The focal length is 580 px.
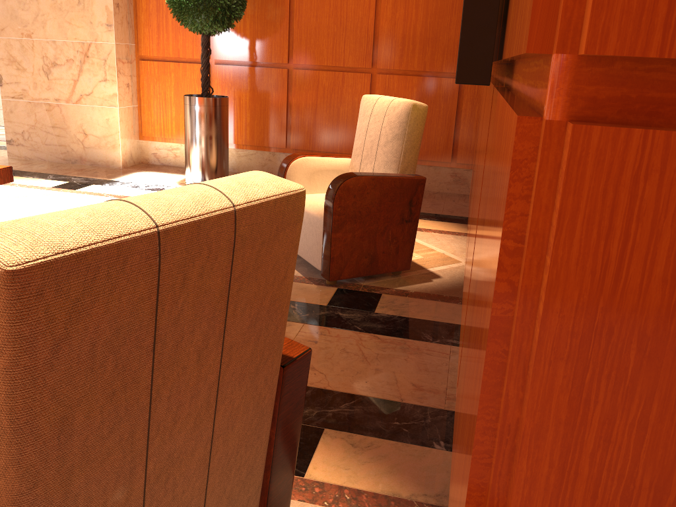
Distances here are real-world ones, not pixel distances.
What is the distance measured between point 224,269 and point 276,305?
193mm

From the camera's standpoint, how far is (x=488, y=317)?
57 centimetres

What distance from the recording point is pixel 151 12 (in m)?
5.68

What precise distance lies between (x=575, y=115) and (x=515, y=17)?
0.27 meters

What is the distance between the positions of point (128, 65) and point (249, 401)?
5.40 meters

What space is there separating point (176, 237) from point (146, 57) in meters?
5.60

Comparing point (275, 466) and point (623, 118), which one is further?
point (275, 466)

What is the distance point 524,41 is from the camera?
19.8 inches

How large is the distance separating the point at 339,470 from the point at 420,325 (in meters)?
1.08

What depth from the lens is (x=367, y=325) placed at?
2.66 metres

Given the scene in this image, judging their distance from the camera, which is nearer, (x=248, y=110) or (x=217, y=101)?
(x=217, y=101)

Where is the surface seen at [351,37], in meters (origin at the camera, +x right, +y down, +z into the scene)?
(0.12, -1.75, 5.31)

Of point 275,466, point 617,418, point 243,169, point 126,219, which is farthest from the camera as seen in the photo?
point 243,169

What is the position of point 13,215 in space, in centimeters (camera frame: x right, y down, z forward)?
(-226, -10, 407)

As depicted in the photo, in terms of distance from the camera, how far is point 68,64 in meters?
5.66

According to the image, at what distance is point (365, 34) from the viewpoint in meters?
5.28

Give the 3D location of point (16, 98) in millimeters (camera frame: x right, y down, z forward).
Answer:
(-3237, -1324, 5896)

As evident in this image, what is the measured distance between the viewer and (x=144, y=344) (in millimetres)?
786

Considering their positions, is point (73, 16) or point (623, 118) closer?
point (623, 118)

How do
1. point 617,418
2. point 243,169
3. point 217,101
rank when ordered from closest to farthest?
1. point 617,418
2. point 217,101
3. point 243,169

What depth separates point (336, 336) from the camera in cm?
255

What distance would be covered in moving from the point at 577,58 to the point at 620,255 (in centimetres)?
15

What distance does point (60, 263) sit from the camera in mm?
636
